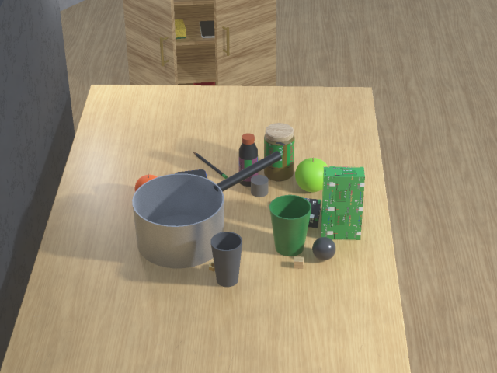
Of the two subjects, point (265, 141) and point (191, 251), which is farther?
point (265, 141)

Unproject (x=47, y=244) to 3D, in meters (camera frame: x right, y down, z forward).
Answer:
(-0.449, 0.129, 2.307)

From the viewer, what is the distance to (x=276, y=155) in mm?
2341

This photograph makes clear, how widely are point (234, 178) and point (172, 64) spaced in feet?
5.220

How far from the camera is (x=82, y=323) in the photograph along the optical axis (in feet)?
6.864

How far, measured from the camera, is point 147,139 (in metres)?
2.666

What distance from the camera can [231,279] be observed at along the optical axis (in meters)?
2.170

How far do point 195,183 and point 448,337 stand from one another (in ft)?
3.903

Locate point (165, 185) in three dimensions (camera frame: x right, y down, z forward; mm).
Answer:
(-189, -3, 2336)

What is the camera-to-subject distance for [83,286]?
2.188m

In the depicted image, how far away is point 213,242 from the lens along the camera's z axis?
2.154 m

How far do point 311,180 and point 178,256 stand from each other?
39.7cm

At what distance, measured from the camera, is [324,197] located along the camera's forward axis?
7.378ft

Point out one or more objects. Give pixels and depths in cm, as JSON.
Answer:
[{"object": "bottle", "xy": [247, 155], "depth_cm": 243.8}, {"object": "pot", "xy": [184, 209], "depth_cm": 238.1}]

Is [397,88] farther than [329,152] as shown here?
Yes

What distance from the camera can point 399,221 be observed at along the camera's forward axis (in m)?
3.639

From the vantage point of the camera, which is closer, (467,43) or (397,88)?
(397,88)

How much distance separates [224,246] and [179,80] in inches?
79.40
